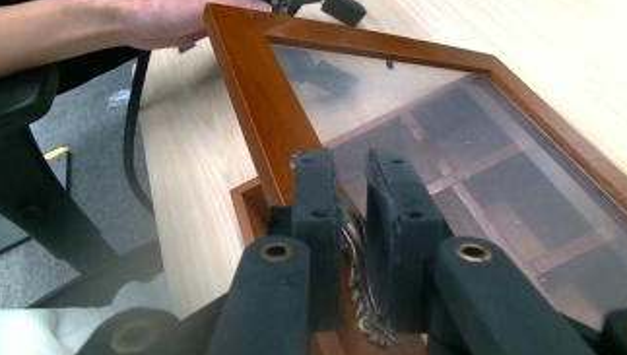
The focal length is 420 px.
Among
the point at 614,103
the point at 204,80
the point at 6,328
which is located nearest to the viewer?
the point at 614,103

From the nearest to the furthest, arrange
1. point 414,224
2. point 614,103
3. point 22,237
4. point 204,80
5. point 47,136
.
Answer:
point 414,224
point 614,103
point 204,80
point 22,237
point 47,136

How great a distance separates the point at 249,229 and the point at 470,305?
0.22m

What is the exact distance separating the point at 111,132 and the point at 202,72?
4.125 ft

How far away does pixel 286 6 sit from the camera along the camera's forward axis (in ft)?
1.17

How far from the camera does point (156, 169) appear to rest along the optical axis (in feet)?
1.31

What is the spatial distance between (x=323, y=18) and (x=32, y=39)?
27.1 centimetres

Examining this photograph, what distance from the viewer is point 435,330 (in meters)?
0.08

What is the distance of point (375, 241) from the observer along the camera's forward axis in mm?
93

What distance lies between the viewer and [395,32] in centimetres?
41.2

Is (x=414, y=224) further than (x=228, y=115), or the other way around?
(x=228, y=115)

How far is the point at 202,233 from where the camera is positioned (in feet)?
1.13

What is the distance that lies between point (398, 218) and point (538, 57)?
0.34 metres

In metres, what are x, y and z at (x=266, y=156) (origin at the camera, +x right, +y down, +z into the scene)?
(-0.018, -0.009, 0.167)

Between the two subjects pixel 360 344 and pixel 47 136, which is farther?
pixel 47 136

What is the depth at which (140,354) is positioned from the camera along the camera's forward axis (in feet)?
0.18

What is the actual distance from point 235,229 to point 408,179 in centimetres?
26.0

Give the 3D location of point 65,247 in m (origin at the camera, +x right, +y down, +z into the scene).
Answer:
(-0.307, 0.086, 0.522)

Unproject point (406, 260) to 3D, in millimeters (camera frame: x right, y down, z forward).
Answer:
(18, 16, 81)

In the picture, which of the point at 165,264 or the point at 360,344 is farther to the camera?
the point at 165,264

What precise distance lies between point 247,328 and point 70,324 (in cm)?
43.0

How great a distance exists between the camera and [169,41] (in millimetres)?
380

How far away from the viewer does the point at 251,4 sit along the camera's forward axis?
328 millimetres
